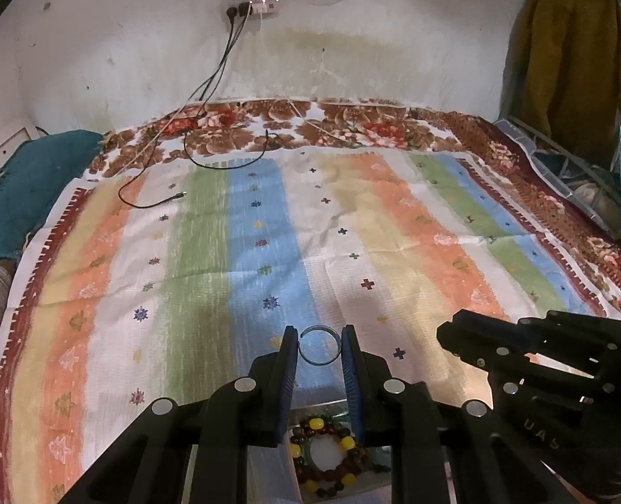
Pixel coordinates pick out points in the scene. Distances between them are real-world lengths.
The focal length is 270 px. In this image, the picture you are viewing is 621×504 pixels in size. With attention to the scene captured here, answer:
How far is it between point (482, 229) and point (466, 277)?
190 mm

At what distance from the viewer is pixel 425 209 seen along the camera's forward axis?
557 mm

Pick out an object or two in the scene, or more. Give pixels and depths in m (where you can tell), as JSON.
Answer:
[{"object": "open box", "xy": [340, 493], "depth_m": 0.185}, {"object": "thin metal ring", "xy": [319, 345]}]

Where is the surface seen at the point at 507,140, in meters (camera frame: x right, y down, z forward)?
(0.843, -0.500, 0.881)

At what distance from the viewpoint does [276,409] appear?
0.216 ft

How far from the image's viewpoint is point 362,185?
59.2cm

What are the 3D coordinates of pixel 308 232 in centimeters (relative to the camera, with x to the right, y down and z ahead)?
(-0.3, -3.4, 46.9)

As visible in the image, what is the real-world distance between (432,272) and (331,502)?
1.188ft

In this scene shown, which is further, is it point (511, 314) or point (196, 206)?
point (196, 206)

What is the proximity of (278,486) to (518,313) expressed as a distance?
1.454 feet

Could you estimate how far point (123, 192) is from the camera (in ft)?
1.761

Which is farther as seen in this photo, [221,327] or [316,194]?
[316,194]

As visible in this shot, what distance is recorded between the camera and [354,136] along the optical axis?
0.789 meters

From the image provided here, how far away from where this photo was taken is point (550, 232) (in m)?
0.561

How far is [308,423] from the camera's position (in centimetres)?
22.7

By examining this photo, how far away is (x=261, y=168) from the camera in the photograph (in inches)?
24.63

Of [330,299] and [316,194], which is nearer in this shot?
[330,299]

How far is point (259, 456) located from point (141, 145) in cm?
86.6
